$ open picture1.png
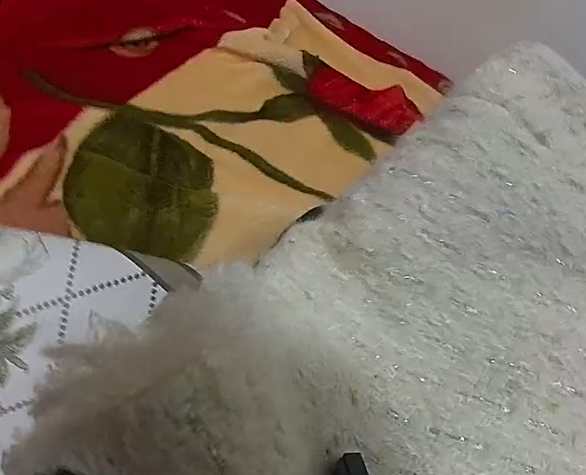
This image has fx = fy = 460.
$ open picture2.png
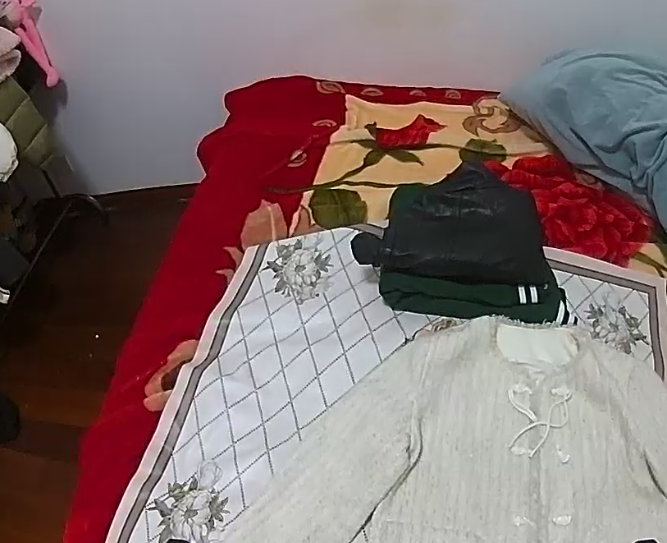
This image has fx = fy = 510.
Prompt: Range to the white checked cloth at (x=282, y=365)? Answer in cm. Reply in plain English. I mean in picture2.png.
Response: About 84.1 centimetres.

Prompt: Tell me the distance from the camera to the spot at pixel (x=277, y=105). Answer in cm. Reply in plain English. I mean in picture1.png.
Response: Estimated at 49.8 centimetres.

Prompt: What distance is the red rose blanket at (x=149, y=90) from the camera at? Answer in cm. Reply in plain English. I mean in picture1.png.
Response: It's roughly 42.8 centimetres from the lens.

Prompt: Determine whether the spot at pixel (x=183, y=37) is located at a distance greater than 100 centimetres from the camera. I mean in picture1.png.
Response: nope

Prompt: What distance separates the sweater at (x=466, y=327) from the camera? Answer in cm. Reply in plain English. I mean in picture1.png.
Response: 15.5 centimetres or so.

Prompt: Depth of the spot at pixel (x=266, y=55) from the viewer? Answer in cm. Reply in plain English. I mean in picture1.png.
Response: The camera is 56.3 centimetres from the spot at pixel (x=266, y=55).

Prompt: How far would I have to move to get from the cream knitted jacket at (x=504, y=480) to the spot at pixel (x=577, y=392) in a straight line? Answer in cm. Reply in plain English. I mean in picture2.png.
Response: Approximately 20.2 centimetres.

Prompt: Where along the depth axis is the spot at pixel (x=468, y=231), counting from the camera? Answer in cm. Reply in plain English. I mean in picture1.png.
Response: Estimated at 17.5 centimetres.

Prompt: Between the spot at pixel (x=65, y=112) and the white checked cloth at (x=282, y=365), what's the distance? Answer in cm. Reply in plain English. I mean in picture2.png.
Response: approx 147.8 centimetres

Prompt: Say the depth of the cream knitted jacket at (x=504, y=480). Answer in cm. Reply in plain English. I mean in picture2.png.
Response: Roughly 65.2 centimetres from the viewpoint.

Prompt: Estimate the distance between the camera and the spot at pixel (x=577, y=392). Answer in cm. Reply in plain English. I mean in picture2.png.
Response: 72.4 centimetres from the camera.

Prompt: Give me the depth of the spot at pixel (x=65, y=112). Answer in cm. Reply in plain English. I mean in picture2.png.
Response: It's roughly 164.2 centimetres from the lens.

